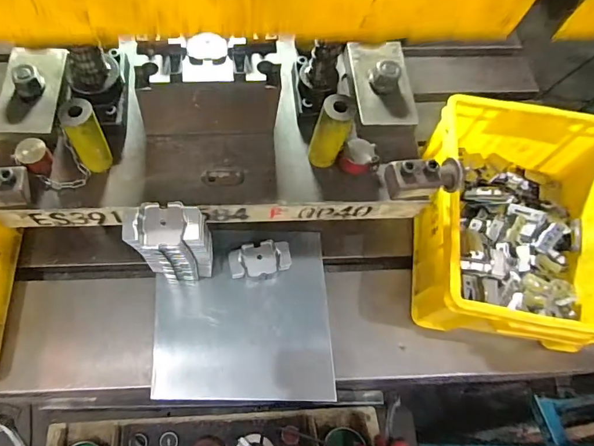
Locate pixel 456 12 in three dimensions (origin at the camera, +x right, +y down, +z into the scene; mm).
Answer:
(68, -92, 211)

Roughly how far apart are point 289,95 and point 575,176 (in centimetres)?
50.1

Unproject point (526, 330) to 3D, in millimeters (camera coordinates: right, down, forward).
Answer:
(284, 141, 564)

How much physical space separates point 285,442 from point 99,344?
35.1 cm

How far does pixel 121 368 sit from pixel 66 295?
139 millimetres

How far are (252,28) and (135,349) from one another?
1.662 feet

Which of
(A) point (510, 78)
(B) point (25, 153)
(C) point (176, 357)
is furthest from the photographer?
(A) point (510, 78)

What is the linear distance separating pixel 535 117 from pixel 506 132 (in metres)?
0.044

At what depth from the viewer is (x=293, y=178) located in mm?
583

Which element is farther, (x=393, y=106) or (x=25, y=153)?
(x=393, y=106)

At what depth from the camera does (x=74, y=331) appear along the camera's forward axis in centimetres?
55.1

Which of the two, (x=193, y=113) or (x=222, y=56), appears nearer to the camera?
(x=222, y=56)

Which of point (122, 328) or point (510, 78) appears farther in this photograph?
point (510, 78)

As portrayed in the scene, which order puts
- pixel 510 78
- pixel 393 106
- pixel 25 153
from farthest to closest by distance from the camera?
pixel 510 78 > pixel 393 106 > pixel 25 153

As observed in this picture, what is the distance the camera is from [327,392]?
58.9 cm

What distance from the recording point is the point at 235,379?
582mm

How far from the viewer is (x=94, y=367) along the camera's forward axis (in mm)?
543

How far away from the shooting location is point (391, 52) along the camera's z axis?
0.683 m

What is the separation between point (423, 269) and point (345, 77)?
0.320 meters

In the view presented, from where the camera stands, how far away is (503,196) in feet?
2.358

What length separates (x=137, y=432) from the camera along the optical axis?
2.007 feet

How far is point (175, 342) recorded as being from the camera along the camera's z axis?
574 millimetres

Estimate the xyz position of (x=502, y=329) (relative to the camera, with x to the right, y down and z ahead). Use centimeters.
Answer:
(26.0, 14.3, 57.1)
